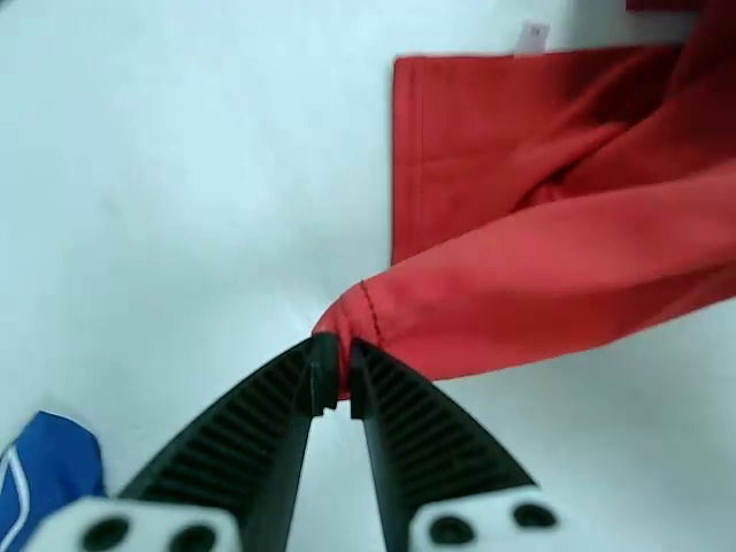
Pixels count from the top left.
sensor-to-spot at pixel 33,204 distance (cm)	37
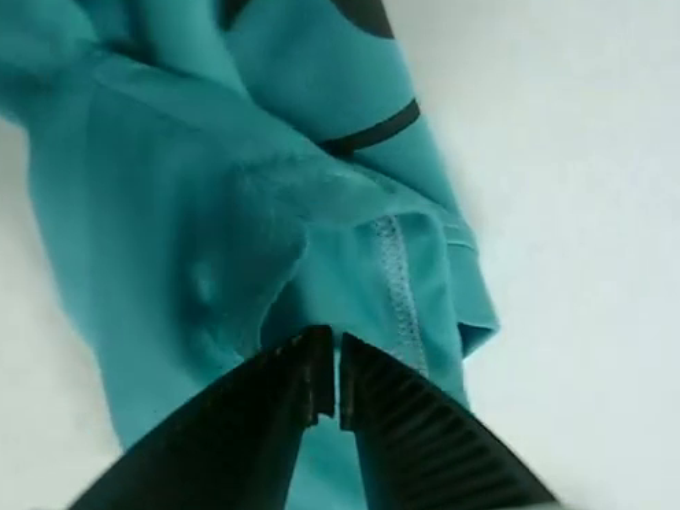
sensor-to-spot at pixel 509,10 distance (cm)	15
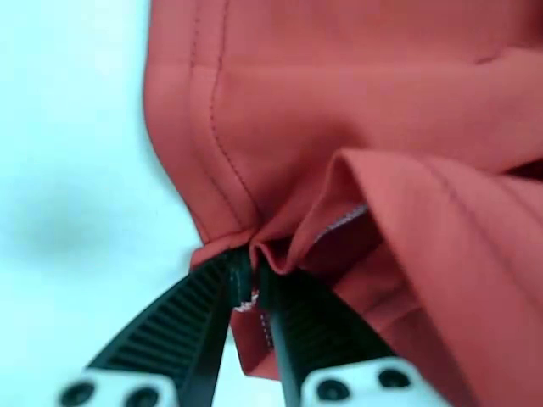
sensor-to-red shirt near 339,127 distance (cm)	12
